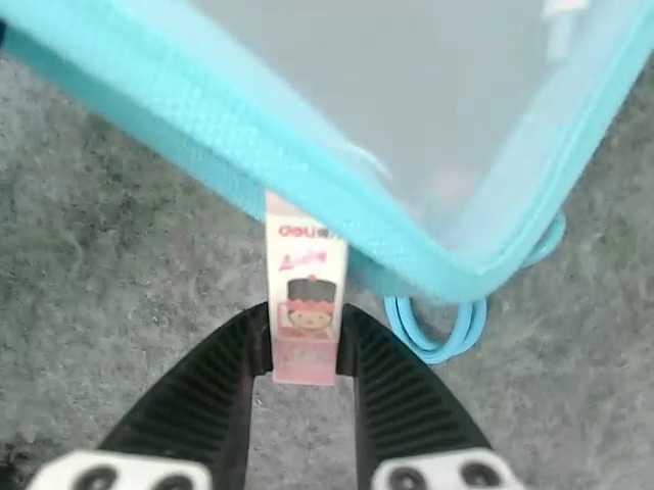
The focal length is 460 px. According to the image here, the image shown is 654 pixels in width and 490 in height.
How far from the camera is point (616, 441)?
244 mm

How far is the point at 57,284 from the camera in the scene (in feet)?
0.670

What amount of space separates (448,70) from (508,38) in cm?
2.2

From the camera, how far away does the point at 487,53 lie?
16.3cm

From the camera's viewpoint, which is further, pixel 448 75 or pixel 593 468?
pixel 593 468

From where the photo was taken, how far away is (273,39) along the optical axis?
0.158 m

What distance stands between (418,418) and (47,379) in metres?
0.211

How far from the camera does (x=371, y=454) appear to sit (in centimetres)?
8.2

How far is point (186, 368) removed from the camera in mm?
99

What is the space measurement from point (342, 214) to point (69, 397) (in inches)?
8.54

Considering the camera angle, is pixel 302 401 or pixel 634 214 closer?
pixel 634 214

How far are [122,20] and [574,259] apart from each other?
7.63 inches

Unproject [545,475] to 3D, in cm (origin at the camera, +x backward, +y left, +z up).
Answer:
(-25.4, -11.5, -12.7)

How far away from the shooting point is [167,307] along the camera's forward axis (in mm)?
209

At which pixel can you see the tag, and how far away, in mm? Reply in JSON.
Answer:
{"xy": [304, 296], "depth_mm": 106}

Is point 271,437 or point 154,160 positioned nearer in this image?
point 154,160

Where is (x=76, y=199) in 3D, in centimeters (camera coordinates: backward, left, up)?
(-18.8, 10.6, 1.9)

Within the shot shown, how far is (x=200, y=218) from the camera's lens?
0.626 ft
